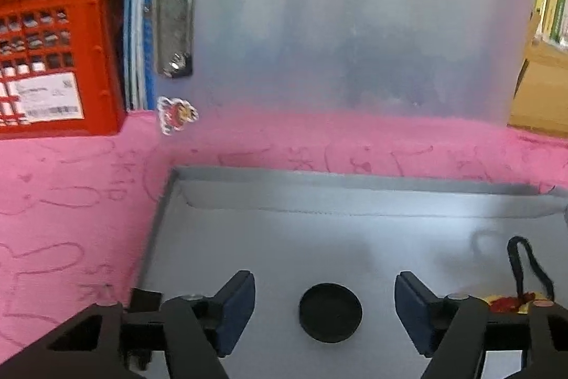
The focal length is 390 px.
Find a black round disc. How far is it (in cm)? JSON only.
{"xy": [330, 313], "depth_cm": 19.8}
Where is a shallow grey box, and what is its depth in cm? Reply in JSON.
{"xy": [371, 189], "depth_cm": 24.6}
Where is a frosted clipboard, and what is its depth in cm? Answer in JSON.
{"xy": [345, 0], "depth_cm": 27.9}
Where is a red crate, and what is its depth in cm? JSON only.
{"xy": [14, 63], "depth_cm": 23.0}
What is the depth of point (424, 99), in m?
0.343
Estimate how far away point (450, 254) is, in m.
0.240
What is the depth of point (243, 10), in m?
0.261
